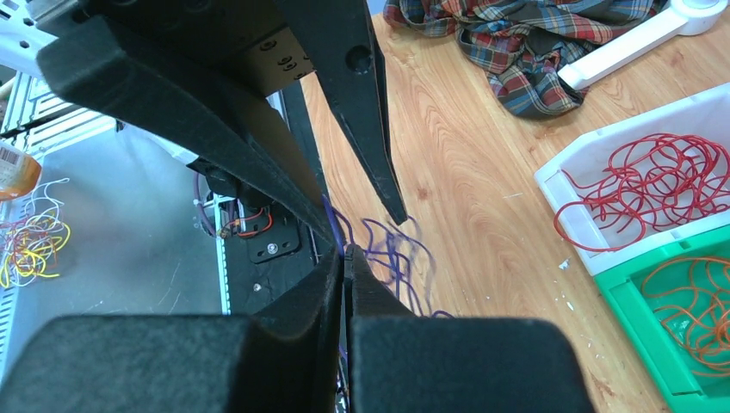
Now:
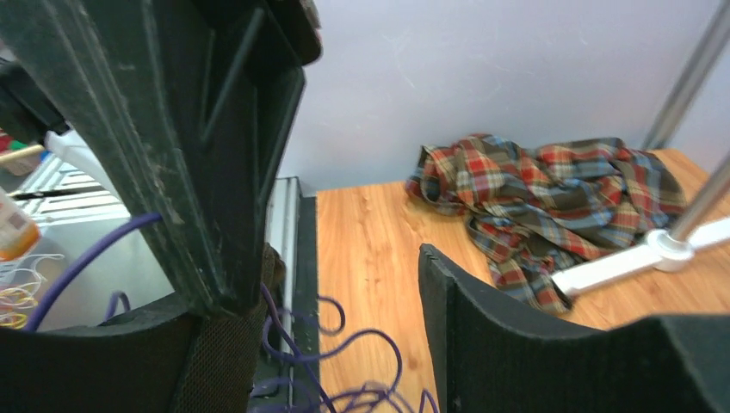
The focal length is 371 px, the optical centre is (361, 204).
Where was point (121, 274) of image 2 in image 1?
[128, 181]
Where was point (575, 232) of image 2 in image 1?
[583, 15]
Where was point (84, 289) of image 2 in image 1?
[99, 202]
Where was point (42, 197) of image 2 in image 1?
[26, 130]
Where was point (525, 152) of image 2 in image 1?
out of view
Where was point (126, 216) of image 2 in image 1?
[112, 126]
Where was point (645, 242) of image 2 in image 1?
[668, 5]
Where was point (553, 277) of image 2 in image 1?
[560, 73]
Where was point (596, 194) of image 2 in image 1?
out of view
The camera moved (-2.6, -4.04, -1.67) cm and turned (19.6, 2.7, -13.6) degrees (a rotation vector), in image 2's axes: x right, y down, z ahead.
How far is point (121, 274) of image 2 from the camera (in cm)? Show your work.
Same point in image 1: (128, 181)
Lens distortion: small
With the camera's turn undone = (128, 181) rotated by (-19.6, -2.7, 13.6) degrees = (97, 251)
Parallax in x = 97 - 121 = -24 px
Pixels from centre = 97 - 361 = -264 px
Depth = (focal length · move right - pixels from centre · move ahead) / parallax = (371 · (-2.6) - (-264) · (-1.67)) / (-24) = (-964.6 - 440.88) / (-24) = -1405.48 / (-24) = 58.6 cm
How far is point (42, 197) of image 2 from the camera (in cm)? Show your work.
Same point in image 1: (26, 130)
Lens distortion: small
With the camera's turn undone = (26, 130) rotated by (-19.6, -2.7, 13.6) degrees = (21, 178)
Parallax in x = 21 - 42 = -21 px
Pixels from centre = 21 - 361 = -340 px
Depth = (focal length · move right - pixels from centre · move ahead) / parallax = (371 · (-2.6) - (-340) · (-1.67)) / (-21) = (-964.6 - 567.8) / (-21) = -1532.4 / (-21) = 73.0 cm
